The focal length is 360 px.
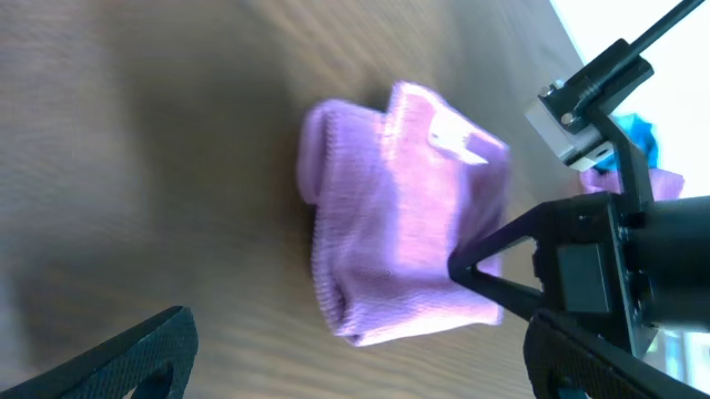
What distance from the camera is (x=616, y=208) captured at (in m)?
0.161

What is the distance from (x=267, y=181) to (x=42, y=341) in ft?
0.318

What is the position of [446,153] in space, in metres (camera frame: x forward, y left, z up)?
(0.234, -0.058, 0.030)

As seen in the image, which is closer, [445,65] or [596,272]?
[596,272]

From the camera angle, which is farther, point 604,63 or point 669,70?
point 669,70

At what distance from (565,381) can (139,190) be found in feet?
0.478

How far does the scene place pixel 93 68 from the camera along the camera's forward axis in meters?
0.128

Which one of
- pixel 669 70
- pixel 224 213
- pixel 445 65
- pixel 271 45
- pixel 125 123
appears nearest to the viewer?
pixel 125 123

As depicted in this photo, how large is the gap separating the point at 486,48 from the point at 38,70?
0.330 meters

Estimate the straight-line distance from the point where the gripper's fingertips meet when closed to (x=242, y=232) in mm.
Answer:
83

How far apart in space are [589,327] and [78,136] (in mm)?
211

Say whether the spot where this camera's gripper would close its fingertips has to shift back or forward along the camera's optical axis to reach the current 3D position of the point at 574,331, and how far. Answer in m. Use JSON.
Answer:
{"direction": "back", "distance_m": 0.017}

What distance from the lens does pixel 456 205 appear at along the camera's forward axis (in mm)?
243

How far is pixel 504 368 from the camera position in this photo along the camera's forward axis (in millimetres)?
296

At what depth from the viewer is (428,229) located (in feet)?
0.740

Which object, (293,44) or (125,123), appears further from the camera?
(293,44)

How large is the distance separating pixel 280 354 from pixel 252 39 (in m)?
0.149

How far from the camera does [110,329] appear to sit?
123 mm

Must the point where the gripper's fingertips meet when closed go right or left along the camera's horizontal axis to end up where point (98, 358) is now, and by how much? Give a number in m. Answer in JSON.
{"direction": "left", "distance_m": 0.046}

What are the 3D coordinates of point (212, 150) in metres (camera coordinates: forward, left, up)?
(0.154, 0.062, 0.021)

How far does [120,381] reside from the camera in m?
0.067

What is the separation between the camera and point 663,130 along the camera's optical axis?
63.7cm

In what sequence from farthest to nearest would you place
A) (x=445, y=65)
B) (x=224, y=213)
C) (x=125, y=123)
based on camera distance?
(x=445, y=65), (x=224, y=213), (x=125, y=123)

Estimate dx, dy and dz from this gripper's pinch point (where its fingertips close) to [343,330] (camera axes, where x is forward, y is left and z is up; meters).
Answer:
(0.076, 0.006, -0.028)

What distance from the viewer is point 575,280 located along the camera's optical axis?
159 millimetres

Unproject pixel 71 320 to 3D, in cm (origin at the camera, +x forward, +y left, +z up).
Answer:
(11.7, 9.4, -4.0)

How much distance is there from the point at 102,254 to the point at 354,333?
0.110 m
